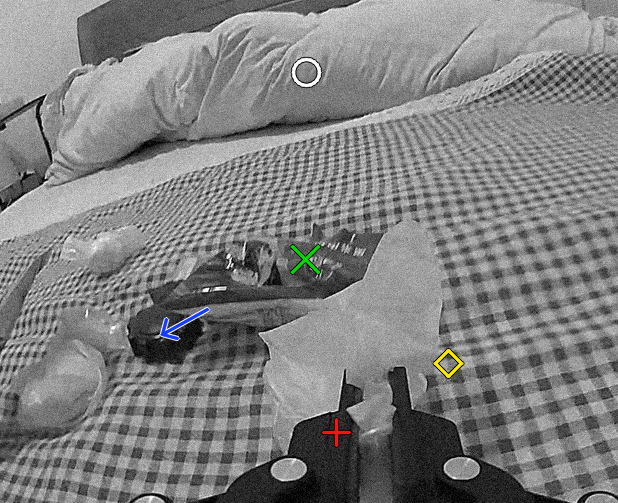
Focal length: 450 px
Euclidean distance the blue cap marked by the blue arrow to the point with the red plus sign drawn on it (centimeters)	21.8
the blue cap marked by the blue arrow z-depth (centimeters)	27.8
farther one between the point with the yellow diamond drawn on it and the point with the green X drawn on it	point with the green X drawn on it
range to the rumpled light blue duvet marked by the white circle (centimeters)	69.6
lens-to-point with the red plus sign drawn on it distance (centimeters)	8.5
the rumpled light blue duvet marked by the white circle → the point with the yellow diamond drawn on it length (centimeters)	60.3
